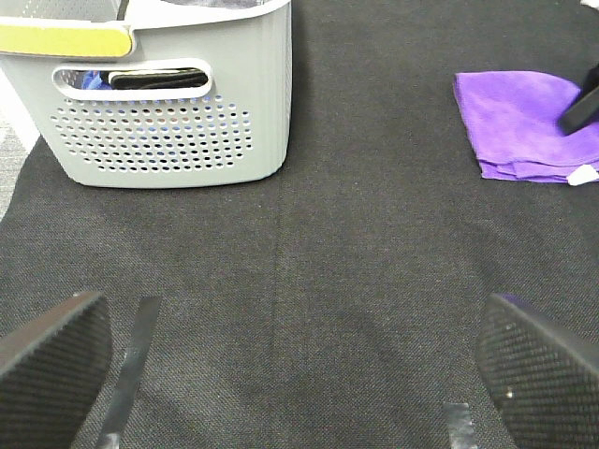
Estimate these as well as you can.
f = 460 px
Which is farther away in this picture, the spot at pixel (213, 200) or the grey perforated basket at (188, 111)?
spot at pixel (213, 200)
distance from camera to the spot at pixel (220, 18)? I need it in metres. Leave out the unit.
0.326
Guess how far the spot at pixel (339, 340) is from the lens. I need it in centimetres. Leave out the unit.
36.3
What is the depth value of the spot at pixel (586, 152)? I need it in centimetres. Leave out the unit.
46.5
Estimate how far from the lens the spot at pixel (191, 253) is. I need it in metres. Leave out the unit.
0.423
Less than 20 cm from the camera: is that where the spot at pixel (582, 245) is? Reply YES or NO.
NO
